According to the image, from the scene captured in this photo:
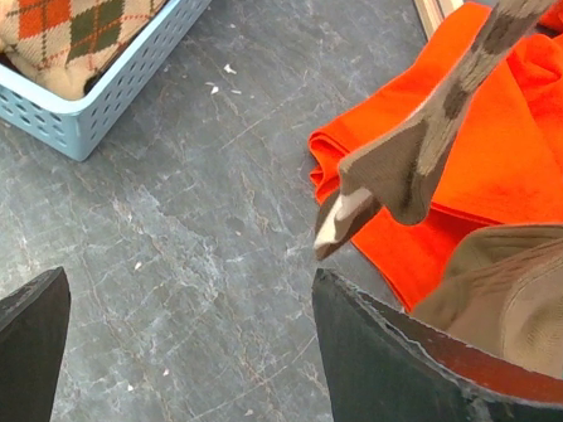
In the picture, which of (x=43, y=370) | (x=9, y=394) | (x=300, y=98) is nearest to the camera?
(x=9, y=394)

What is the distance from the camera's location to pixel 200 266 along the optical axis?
37.0 centimetres

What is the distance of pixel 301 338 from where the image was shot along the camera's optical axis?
37.0 cm

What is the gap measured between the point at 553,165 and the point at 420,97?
4.19 inches

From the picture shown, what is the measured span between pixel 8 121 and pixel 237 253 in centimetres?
19.0

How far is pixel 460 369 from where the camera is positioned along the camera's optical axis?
85 millimetres

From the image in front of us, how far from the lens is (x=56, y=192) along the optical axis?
360mm

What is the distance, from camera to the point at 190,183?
39.3 cm

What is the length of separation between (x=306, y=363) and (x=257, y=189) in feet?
0.421

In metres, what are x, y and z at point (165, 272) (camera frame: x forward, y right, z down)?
(0.360, -0.079, 0.042)

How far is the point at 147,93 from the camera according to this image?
0.413 metres

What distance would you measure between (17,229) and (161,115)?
0.138m

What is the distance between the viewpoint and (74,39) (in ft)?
1.069

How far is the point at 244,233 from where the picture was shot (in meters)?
0.390

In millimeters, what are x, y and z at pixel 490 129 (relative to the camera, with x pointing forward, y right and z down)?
(429, 151, -60)

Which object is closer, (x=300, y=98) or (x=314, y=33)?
(x=300, y=98)

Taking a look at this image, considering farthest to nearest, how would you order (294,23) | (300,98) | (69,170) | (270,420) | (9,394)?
(294,23)
(300,98)
(69,170)
(270,420)
(9,394)

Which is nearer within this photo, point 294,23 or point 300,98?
point 300,98

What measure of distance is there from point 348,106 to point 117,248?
225mm

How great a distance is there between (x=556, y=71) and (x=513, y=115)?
0.070 m

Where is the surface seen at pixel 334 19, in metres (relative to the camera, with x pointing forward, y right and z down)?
(0.500, 0.045, -0.171)

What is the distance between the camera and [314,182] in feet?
1.384

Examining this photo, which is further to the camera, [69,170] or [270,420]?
[69,170]
